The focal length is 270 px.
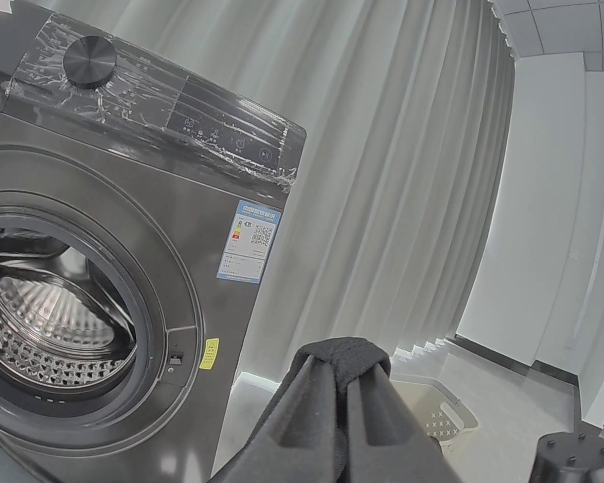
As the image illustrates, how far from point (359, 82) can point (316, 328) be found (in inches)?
40.24

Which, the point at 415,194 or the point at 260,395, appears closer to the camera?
the point at 260,395

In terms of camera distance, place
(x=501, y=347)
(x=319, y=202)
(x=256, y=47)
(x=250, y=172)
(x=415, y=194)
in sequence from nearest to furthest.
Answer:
(x=250, y=172) → (x=256, y=47) → (x=319, y=202) → (x=415, y=194) → (x=501, y=347)

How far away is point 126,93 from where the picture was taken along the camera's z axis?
0.24m

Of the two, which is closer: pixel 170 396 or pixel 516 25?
pixel 170 396

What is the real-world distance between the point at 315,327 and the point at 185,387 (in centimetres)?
78.9

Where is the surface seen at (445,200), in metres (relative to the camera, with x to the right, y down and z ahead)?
(0.838, -0.227, 1.411)

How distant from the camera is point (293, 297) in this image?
1.02 meters

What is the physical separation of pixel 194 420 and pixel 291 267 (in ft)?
2.16

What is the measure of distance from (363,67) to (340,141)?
0.33 m

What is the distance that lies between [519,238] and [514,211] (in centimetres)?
24.4

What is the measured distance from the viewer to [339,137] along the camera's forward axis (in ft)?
3.09

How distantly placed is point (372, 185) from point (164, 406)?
990 millimetres

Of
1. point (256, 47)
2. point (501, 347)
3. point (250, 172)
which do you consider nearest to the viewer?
point (250, 172)

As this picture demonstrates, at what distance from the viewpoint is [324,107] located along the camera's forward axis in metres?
0.84

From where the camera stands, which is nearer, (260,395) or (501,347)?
(260,395)

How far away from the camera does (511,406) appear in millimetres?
1140

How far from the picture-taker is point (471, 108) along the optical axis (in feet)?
4.63

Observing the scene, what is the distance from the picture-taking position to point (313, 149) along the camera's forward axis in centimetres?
91.2

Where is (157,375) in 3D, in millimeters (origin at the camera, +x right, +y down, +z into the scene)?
(-211, 198, 353)

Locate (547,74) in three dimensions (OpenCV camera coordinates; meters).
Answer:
(2.318, -1.529, 1.579)

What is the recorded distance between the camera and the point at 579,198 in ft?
4.71

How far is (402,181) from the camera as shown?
45.48 inches
